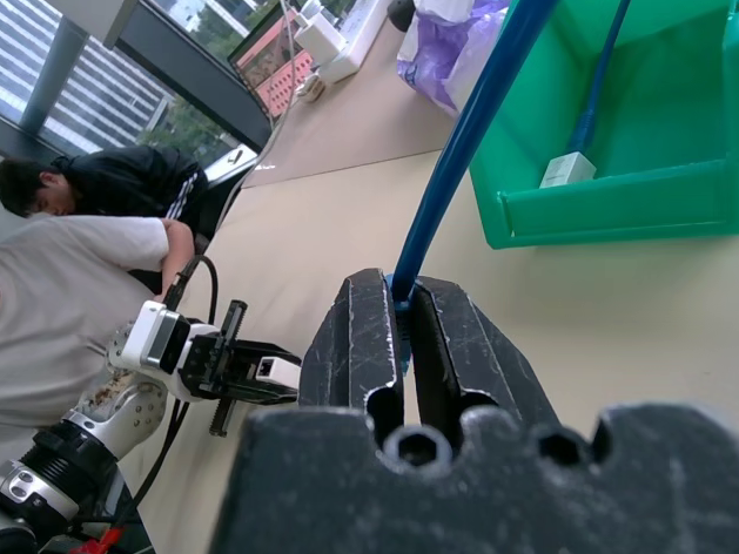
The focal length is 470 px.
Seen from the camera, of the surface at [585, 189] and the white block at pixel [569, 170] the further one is the white block at pixel [569, 170].
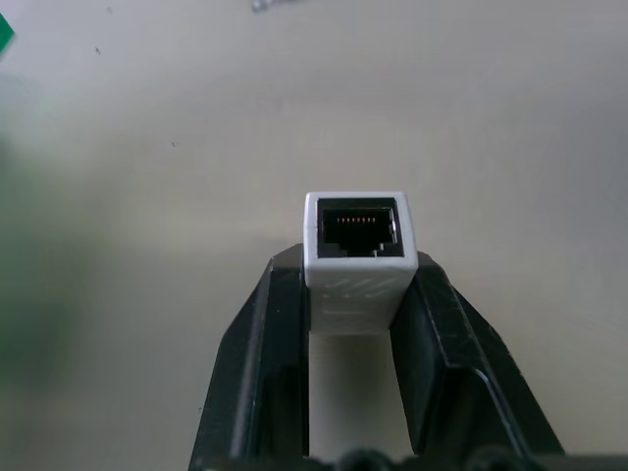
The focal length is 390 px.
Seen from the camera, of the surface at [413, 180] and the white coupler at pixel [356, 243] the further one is the surface at [413, 180].
